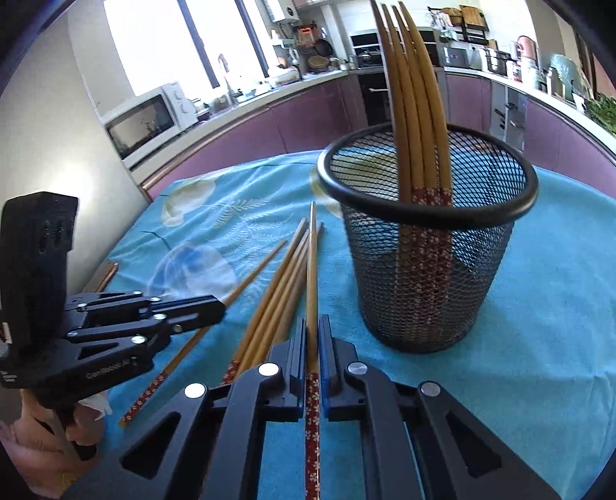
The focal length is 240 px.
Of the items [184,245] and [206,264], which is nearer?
[206,264]

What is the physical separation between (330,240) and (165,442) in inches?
7.09

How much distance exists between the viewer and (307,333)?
114 millimetres

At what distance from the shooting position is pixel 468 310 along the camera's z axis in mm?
95

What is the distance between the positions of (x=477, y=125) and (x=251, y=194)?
235.6 centimetres

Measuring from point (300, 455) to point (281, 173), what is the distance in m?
0.299

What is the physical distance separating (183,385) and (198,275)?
11.2cm

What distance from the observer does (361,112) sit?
74.85 inches

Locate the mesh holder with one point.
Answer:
[427, 246]

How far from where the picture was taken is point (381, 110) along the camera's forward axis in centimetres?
184.3

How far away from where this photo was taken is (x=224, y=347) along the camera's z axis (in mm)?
156

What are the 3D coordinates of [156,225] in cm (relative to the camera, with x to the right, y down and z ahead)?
(-26.4, -7.1, 34.3)

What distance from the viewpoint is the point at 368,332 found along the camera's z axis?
13.6 cm

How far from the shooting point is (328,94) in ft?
4.749

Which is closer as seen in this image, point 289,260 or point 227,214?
point 289,260

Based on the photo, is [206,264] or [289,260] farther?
[206,264]

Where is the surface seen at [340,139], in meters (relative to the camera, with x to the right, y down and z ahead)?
(0.015, -0.062, 0.102)

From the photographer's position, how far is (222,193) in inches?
12.65
